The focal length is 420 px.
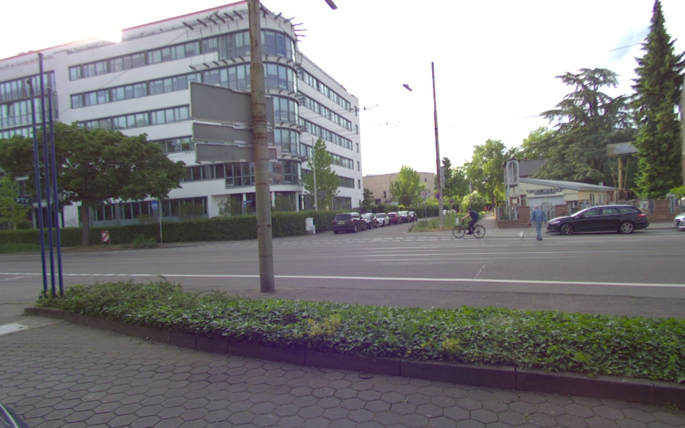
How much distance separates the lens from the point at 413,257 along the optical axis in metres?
15.2

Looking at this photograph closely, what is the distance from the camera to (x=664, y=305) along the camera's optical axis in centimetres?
638

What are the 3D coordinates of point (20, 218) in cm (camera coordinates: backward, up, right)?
(-4312, -46, -3231)

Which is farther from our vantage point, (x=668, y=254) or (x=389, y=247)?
(x=389, y=247)

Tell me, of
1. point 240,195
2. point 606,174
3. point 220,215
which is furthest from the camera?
point 606,174

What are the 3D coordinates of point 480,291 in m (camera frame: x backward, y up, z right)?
(-8.68, -1.56, 2.86)

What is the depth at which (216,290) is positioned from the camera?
1036 cm

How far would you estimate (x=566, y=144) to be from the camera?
243ft

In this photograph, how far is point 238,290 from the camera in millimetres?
10193

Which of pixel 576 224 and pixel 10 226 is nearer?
pixel 576 224

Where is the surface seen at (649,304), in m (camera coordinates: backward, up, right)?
(-6.57, -1.39, 4.86)

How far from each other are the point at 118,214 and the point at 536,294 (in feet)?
158

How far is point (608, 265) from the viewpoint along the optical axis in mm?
10856

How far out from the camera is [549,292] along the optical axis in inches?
332

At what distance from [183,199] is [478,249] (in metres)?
34.8

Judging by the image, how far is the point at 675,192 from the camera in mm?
34947

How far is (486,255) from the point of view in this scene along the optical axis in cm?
1467

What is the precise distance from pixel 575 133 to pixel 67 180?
7333 cm

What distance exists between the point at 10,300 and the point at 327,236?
932 inches

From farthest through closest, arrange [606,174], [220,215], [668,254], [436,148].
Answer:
[606,174], [220,215], [436,148], [668,254]

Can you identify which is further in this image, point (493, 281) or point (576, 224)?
point (576, 224)

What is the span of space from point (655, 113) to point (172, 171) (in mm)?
43369

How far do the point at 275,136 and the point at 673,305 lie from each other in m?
8.23
